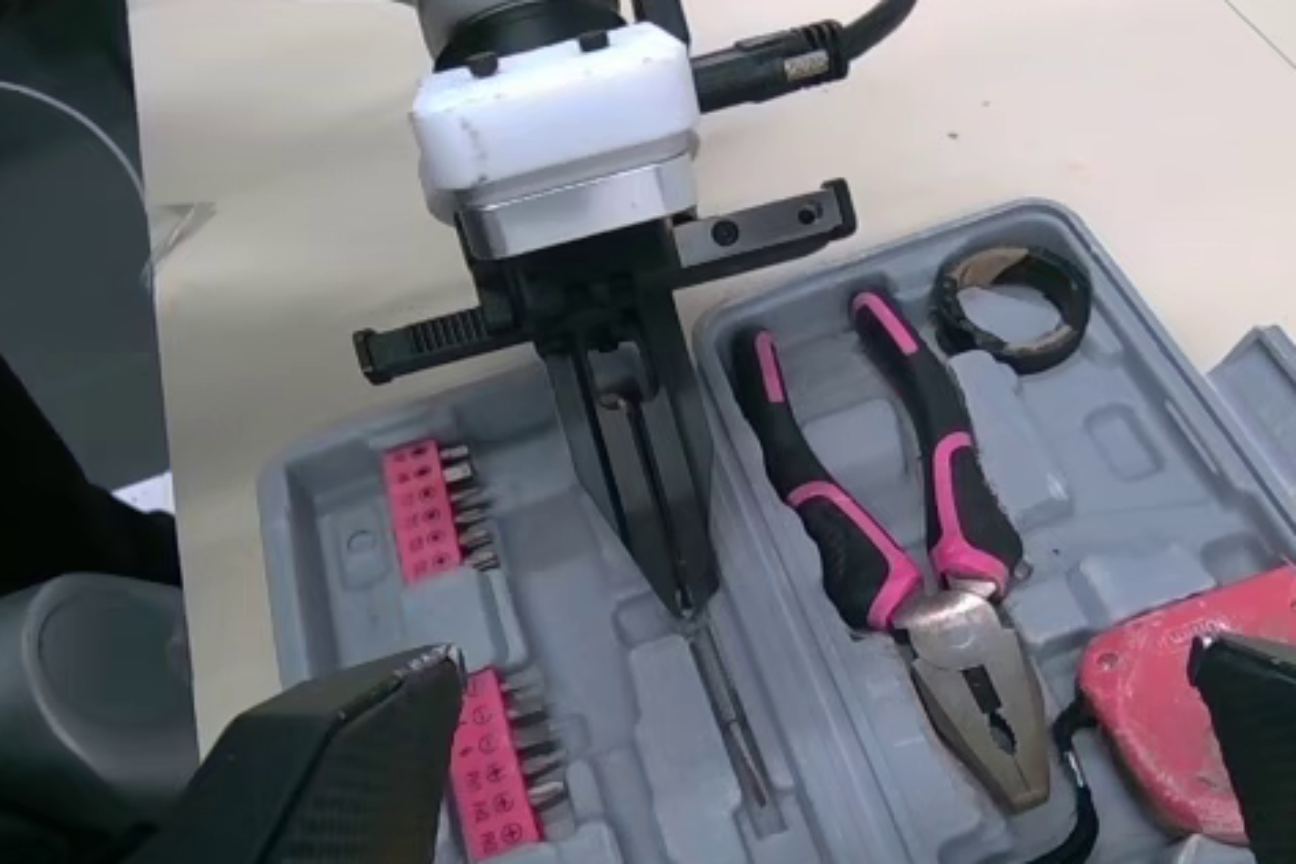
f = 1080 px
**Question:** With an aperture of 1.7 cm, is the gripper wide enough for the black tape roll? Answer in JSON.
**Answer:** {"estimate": false}

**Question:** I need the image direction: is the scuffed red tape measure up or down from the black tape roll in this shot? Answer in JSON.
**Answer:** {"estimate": "down"}

